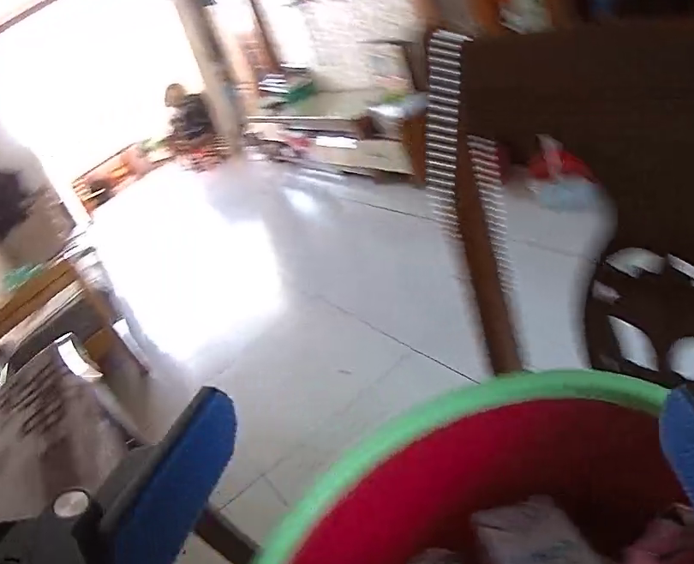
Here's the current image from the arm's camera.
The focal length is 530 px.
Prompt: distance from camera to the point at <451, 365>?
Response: about 146.3 cm

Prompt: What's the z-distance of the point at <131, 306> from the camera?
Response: about 282.8 cm

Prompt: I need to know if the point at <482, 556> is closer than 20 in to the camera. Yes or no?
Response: yes

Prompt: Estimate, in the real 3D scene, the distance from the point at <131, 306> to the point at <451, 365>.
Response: about 204.8 cm

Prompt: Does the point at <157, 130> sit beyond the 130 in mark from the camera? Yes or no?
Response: yes

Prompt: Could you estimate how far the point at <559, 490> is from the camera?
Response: about 28.1 cm

